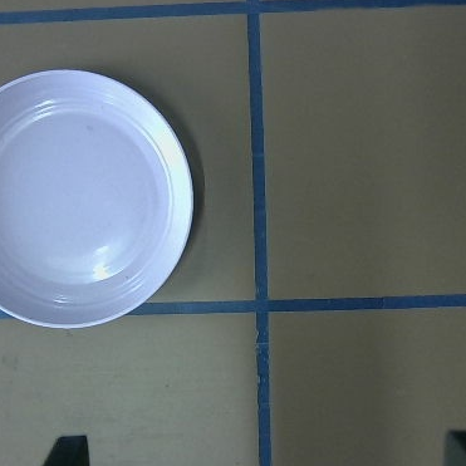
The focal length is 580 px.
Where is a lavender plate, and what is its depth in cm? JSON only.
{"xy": [65, 199], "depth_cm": 47.5}
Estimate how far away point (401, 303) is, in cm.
47.1
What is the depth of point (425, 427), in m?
0.47
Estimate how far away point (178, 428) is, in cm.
48.2
